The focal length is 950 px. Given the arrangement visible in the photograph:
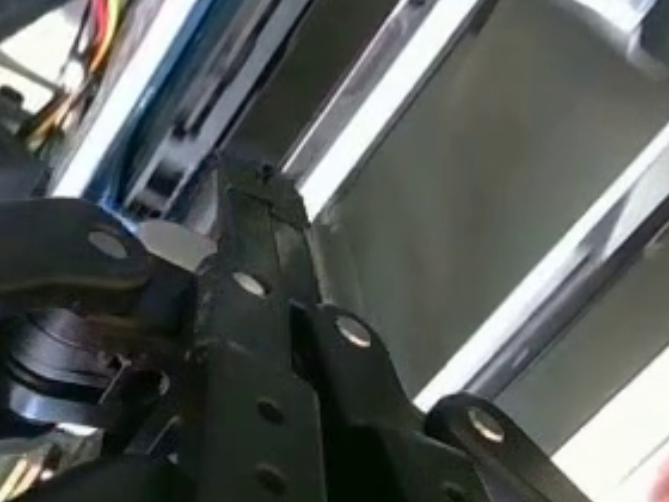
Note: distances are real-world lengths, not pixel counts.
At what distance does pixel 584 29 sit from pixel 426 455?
16.5 centimetres

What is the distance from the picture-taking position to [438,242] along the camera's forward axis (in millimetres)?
264

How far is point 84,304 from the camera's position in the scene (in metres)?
0.104

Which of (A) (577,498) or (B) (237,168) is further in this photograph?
(B) (237,168)

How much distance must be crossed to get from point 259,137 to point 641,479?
33.2cm

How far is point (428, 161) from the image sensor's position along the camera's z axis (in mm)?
292

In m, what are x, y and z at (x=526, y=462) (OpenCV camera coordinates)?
(0.023, 0.025, 0.119)

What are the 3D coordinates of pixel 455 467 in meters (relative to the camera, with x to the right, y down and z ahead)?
(0.012, 0.022, 0.101)

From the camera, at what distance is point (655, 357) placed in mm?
180

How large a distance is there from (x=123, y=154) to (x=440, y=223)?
0.371 feet

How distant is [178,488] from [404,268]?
19.8 cm

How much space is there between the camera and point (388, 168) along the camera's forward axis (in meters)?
0.320

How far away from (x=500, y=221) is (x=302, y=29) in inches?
3.68

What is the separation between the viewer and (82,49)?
9.65 inches

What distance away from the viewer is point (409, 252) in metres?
0.276

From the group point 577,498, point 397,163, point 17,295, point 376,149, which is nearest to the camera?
point 17,295

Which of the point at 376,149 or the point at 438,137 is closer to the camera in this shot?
the point at 438,137

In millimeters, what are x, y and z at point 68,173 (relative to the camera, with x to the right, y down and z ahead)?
(-51, -15, 178)

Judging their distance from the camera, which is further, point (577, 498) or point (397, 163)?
point (397, 163)

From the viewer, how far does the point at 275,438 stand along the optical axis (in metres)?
0.087

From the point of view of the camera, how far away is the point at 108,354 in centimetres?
10.7

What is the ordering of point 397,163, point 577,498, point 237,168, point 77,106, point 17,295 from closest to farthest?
point 17,295, point 577,498, point 237,168, point 77,106, point 397,163

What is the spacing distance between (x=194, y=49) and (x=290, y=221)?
4.3 cm
